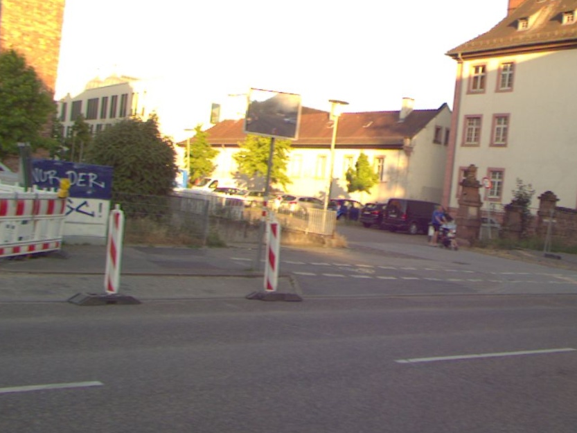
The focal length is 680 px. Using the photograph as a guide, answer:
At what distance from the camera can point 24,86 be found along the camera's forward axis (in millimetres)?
41161

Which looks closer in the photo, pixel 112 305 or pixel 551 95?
pixel 112 305

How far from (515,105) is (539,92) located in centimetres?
178

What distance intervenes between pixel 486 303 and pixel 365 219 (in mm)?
28784

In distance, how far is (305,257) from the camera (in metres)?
17.6

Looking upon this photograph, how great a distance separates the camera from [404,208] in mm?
38894

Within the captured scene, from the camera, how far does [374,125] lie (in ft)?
178

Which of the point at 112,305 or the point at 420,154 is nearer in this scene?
the point at 112,305

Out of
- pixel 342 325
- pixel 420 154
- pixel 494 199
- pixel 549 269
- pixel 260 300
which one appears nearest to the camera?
pixel 342 325

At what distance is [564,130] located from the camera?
37721 mm

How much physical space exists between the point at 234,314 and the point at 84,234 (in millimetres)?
6568

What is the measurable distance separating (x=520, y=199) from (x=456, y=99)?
1301 cm

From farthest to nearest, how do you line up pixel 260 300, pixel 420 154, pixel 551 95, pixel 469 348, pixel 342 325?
pixel 420 154, pixel 551 95, pixel 260 300, pixel 342 325, pixel 469 348

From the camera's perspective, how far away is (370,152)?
51630mm

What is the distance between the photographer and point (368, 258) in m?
19.4

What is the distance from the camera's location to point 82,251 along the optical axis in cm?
1385

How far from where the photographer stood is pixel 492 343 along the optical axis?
851 cm

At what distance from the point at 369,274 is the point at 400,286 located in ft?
4.78

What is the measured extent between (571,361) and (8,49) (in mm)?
48003

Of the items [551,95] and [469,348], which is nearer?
[469,348]

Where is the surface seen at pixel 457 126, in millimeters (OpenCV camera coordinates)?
(11318, -5774, 44496)

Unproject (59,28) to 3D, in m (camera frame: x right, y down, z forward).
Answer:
(-15.86, -12.71, 50.01)

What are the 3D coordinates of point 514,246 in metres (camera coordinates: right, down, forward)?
(10.20, 1.34, 29.91)
